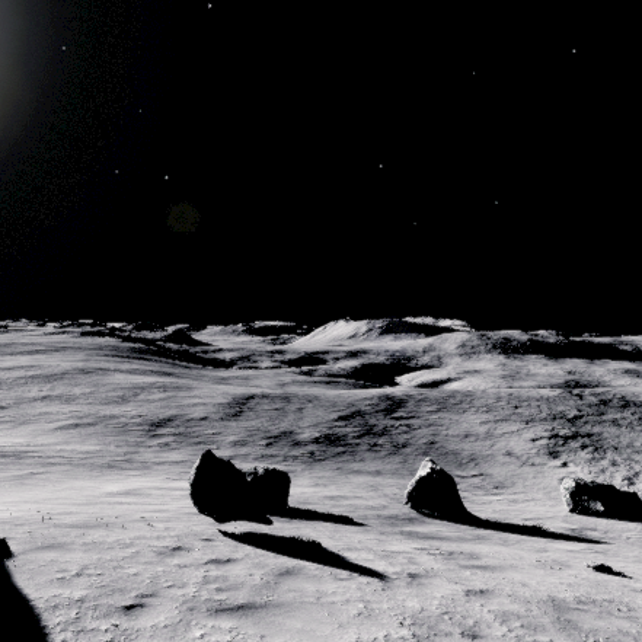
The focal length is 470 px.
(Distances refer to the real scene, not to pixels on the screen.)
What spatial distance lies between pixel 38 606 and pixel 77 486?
16002 millimetres

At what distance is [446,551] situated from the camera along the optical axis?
12.2 m

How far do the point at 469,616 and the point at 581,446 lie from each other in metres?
44.8

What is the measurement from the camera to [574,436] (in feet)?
163

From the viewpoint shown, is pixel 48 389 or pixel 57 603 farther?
pixel 48 389

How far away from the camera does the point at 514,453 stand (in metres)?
43.0

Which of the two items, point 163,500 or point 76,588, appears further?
point 163,500

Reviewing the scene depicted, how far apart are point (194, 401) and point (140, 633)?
53.1 m

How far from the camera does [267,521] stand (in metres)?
11.1

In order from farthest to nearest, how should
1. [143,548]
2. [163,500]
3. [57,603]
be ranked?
[163,500] > [143,548] > [57,603]

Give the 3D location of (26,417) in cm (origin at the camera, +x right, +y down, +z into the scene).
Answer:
(-2940, 969, 4469)

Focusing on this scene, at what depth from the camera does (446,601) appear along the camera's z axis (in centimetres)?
754

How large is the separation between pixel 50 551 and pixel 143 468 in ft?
67.0

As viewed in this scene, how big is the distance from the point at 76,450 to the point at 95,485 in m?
11.6

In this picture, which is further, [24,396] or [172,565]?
[24,396]

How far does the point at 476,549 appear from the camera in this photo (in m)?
13.2

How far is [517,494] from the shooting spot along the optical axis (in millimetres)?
32127

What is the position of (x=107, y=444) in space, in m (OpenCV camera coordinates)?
(-15.90, 9.15, 33.92)

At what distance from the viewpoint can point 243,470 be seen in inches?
704

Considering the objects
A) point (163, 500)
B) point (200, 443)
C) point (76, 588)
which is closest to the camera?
point (76, 588)

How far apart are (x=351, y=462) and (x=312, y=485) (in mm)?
9108

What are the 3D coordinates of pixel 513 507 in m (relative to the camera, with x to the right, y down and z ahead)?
(9.81, 9.67, 26.89)

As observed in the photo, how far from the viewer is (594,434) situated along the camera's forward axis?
5051cm
